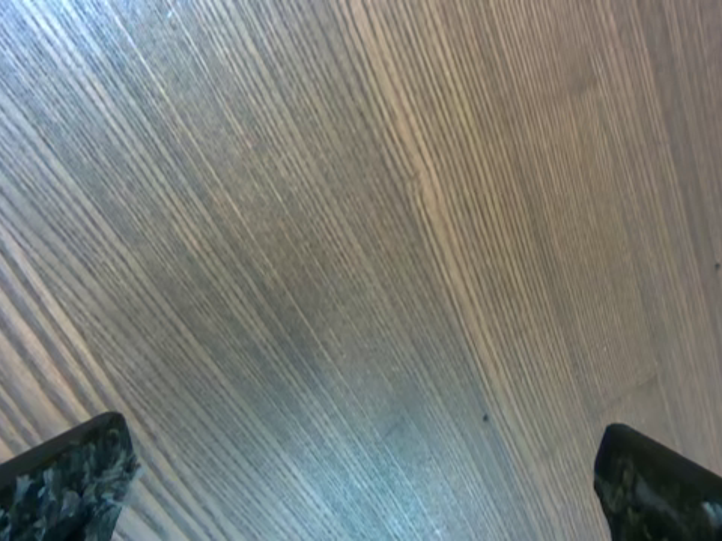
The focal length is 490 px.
The photo places the spot at (271, 29) at a depth of 15.6cm.
The range offset of the spot at (606, 400) beyond the spot at (297, 111) is 9.1cm.
The spot at (471, 120) sits 19.0cm from the camera.
In this image, the depth of the spot at (175, 51) is roughly 14.8cm.
The depth of the spot at (197, 332) is 17.0cm.
Along the camera's viewing axis, the spot at (513, 175) is 20.2cm out.
The real-world distance between the spot at (175, 51) and the spot at (197, 332) is approximately 9.0cm.
The actual distance between the spot at (271, 29) and the spot at (471, 120) is close to 8.1cm.
